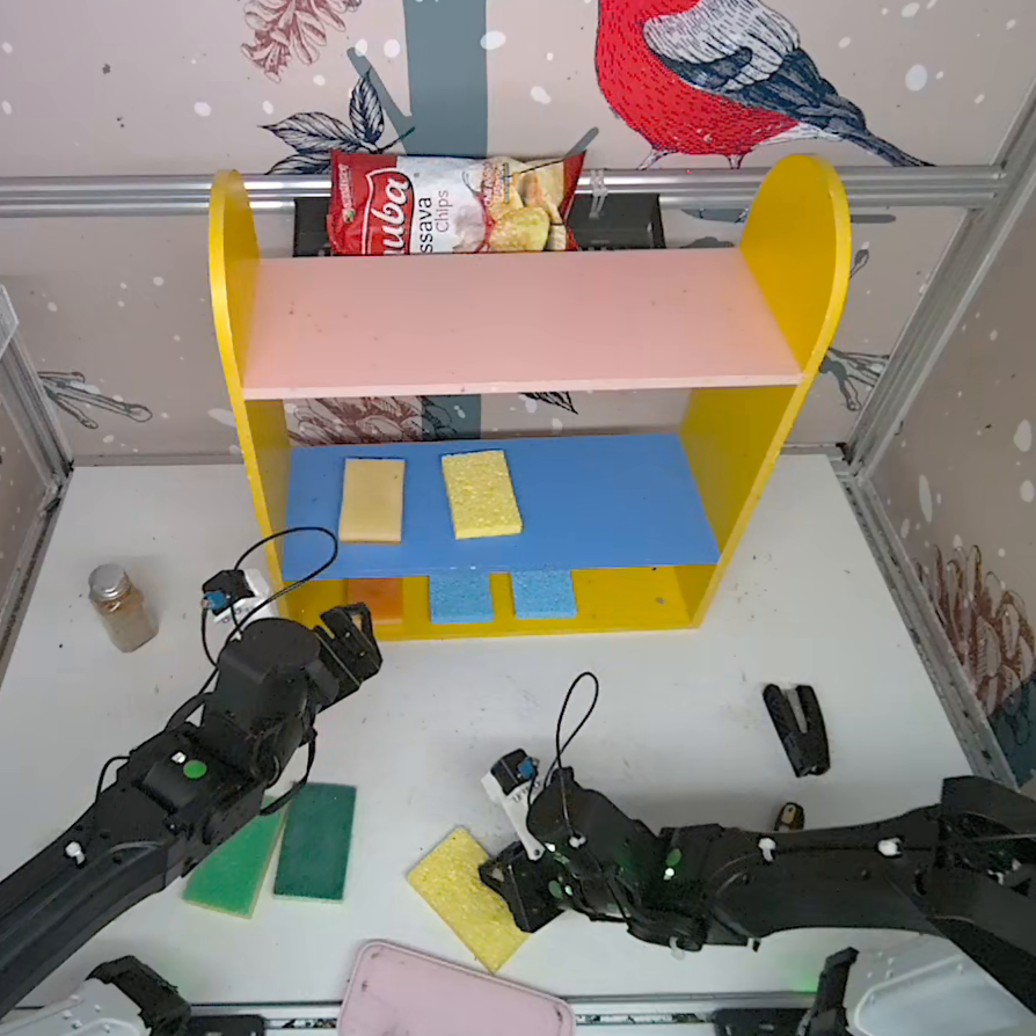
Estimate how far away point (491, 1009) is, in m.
0.751
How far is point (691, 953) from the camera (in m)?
0.627
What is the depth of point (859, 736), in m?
0.948
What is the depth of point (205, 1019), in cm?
76.8
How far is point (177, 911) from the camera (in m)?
0.836
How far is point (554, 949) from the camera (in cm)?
80.9
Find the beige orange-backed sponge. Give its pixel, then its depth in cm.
(371, 510), 96.2 cm
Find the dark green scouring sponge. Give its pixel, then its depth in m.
(318, 827), 0.869 m
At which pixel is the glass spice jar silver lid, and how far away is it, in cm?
(130, 620), 98.0 cm
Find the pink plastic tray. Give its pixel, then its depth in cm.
(422, 1016), 74.9 cm
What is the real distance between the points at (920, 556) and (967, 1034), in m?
0.723
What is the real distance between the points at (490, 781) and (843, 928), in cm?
33.0
